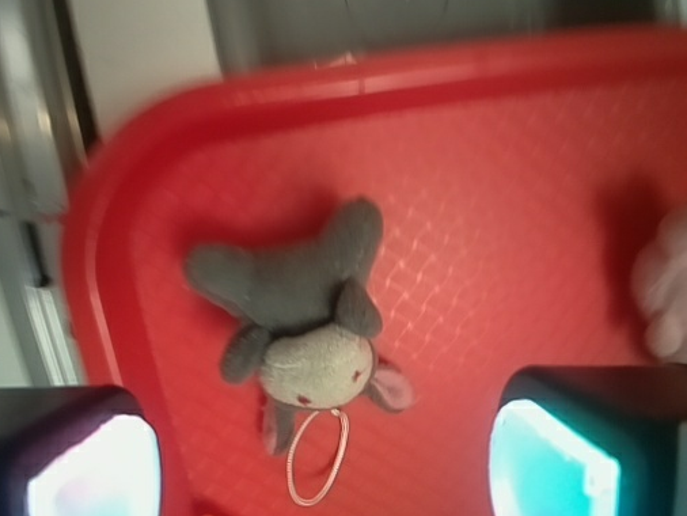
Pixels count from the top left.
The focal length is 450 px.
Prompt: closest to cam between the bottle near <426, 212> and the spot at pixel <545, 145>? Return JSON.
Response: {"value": null}

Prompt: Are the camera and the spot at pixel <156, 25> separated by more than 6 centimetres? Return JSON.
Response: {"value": true}

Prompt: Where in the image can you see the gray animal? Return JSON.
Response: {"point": [302, 307]}

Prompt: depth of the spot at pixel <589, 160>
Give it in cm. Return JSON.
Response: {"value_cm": 18.5}

